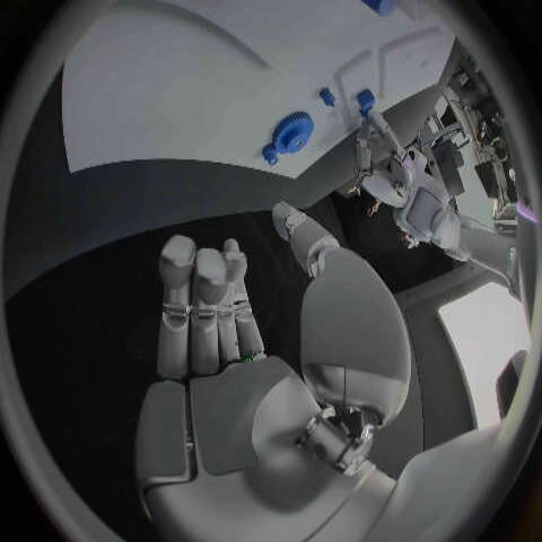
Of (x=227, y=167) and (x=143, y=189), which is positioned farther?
(x=227, y=167)

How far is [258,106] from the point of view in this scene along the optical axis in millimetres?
123

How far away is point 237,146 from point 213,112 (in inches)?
2.42

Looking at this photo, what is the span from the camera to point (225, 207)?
32.4 centimetres

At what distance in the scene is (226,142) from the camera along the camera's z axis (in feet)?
0.498

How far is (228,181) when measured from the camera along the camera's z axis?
23.8cm

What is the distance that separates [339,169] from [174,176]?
0.500 metres

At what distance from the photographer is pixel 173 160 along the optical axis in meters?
0.134

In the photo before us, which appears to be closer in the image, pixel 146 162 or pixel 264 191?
pixel 146 162

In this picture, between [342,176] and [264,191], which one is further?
[342,176]

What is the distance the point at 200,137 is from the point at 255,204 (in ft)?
0.967

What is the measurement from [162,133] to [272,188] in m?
0.294

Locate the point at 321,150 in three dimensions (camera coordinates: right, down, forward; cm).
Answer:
(11.3, -19.9, 26.9)

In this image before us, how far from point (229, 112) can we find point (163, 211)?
162 millimetres

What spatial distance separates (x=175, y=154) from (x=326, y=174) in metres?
0.461

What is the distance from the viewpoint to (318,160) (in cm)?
32.6

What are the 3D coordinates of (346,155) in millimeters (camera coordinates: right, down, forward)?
(225, -261, 352)

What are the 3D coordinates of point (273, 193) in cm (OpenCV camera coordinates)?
(2.0, -16.9, 40.0)

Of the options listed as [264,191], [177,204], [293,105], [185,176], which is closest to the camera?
[293,105]

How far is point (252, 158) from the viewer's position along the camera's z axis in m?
0.205

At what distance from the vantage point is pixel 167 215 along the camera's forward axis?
0.720 ft

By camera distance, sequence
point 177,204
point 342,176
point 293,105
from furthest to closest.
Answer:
point 342,176
point 177,204
point 293,105

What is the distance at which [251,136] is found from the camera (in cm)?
16.0
